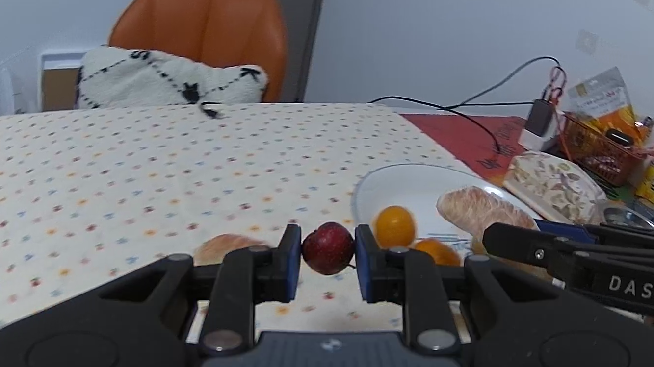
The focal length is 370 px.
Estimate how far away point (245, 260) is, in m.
0.10
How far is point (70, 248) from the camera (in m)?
0.22
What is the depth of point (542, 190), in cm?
41.6
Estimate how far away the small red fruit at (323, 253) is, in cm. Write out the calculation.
Actual size: about 2.1 cm
Opposite edges: (307, 265), (350, 234)
Apparent size = sqrt((350 - 307)^2 + (265 - 234)^2) = 53 px
Depth = focal length * actual size / apparent size = 370 * 2.1 / 53 = 14.7 cm
